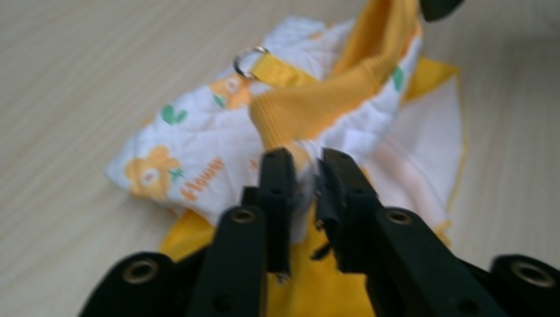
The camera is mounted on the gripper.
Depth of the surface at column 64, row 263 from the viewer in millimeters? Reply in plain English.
The distance between the lens and the surface at column 64, row 263 is 148 mm.

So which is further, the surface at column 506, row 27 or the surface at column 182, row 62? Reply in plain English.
Seen from the camera, of the surface at column 506, row 27 and the surface at column 182, row 62 the further one is the surface at column 506, row 27.

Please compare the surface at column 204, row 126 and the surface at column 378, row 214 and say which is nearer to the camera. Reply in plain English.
Between the surface at column 204, row 126 and the surface at column 378, row 214, the lens is nearest to the surface at column 378, row 214.

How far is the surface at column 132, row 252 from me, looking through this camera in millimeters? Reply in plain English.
The depth at the surface at column 132, row 252 is 153 mm.

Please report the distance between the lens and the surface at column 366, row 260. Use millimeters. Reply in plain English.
The distance between the camera and the surface at column 366, row 260 comes out to 79 mm.

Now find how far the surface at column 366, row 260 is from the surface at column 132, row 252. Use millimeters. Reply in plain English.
Going straight from the surface at column 132, row 252 to the surface at column 366, row 260 covers 129 mm.

